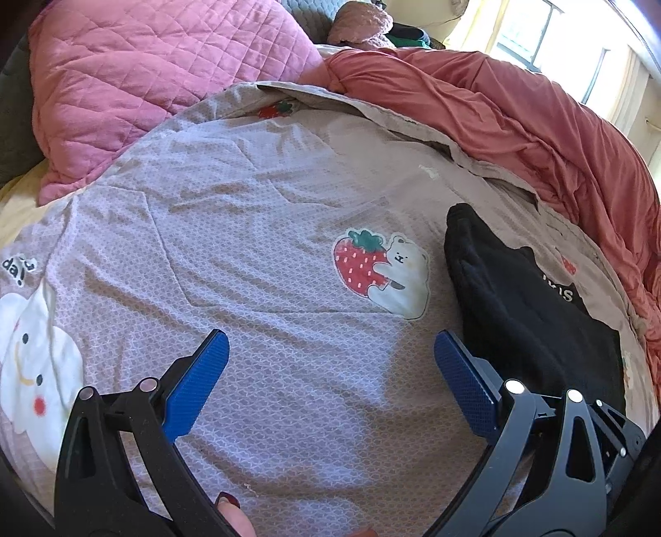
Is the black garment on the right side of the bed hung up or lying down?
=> Lying down
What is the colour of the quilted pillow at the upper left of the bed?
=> Pink
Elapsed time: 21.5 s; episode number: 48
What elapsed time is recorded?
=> 21.5 s
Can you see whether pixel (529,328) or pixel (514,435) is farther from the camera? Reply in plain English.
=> Pixel (529,328), I'd say.
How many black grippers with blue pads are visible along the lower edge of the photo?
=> There are two such grippers.
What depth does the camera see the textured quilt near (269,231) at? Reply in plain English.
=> Roughly 20.1 centimeters.
